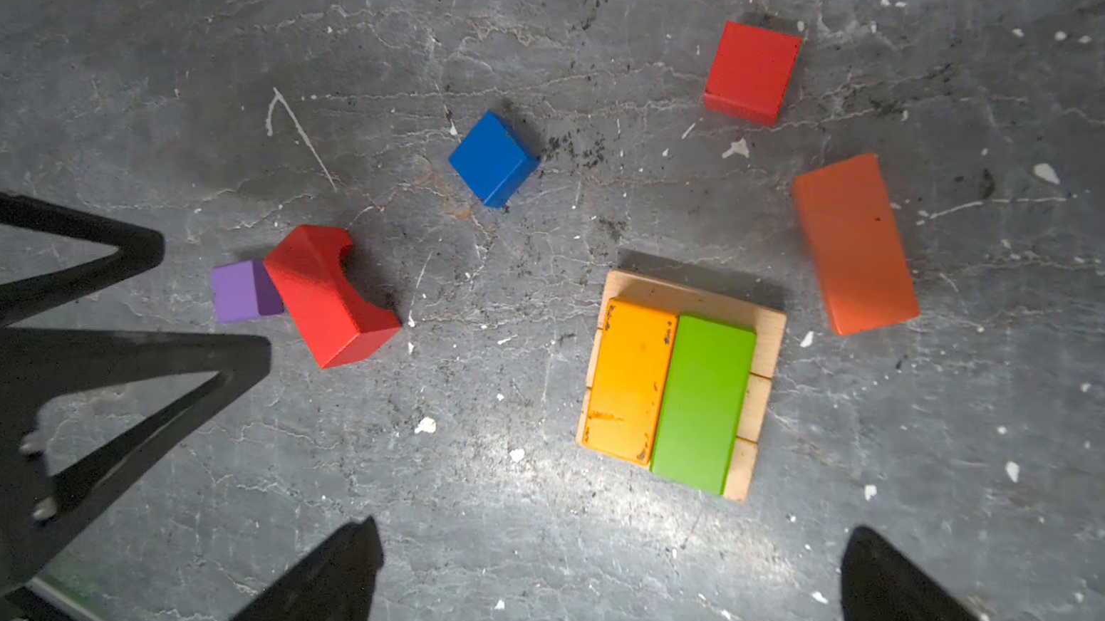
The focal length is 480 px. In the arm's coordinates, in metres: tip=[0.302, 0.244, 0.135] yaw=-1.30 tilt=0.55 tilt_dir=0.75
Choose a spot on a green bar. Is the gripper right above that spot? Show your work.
Green bar: pixel (711, 354)
Spot straight below the gripper: (668, 415)
Gap right in the image ≈ 0.016 m
Gap up in the image ≈ 0.023 m
Image right, in the arm's axes = (cos(yaw), sin(yaw)) = (cos(-1.30), sin(-1.30)) = (0.267, -0.964)
Image up, in the arm's axes = (-sin(yaw), cos(yaw)) = (0.964, 0.267)
Move = gap right × image right + gap up × image up = 0.016 × (0.267, -0.964) + 0.023 × (0.964, 0.267) = (0.026, -0.009) m
Goal = tip + move = (0.302, 0.244) + (0.026, -0.009) = (0.328, 0.235) m
Distance to move = √(0.026² + (-0.009)²) = 0.028 m
Lined up (within 0.02 m)? 0.028 ≥ 0.02, so no
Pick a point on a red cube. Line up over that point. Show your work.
Red cube: pixel (754, 63)
Spot straight below the gripper: (668, 415)
Gap right in the image ≈ 0.031 m
Gap up in the image ≈ 0.128 m
Image right, in the arm's axes = (cos(yaw), sin(yaw)) = (cos(-1.30), sin(-1.30)) = (0.267, -0.964)
Image up, in the arm's axes = (-sin(yaw), cos(yaw)) = (0.964, 0.267)
Move = gap right × image right + gap up × image up = 0.031 × (0.267, -0.964) + 0.128 × (0.964, 0.267) = (0.132, 0.004) m
Goal = tip + move = (0.302, 0.244) + (0.132, 0.004) = (0.434, 0.248) m
Distance to move = √(0.132² + 0.004²) = 0.132 m
Already lined up (within 0.02 m)? 0.132 ≥ 0.02, so no
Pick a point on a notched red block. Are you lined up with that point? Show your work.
Notched red block: pixel (345, 327)
Spot straight below the gripper: (668, 415)
Gap right in the image ≈ -0.151 m
Gap up in the image ≈ 0.028 m
Image right, in the arm's axes = (cos(yaw), sin(yaw)) = (cos(-1.30), sin(-1.30)) = (0.267, -0.964)
Image up, in the arm's axes = (-sin(yaw), cos(yaw)) = (0.964, 0.267)
Move = gap right × image right + gap up × image up = -0.151 × (0.267, -0.964) + 0.028 × (0.964, 0.267) = (-0.013, 0.153) m
Goal = tip + move = (0.302, 0.244) + (-0.013, 0.153) = (0.289, 0.397) m
Distance to move = √((-0.013)² + 0.153²) = 0.154 m
Lined up (within 0.02 m)? 0.154 ≥ 0.02, so no
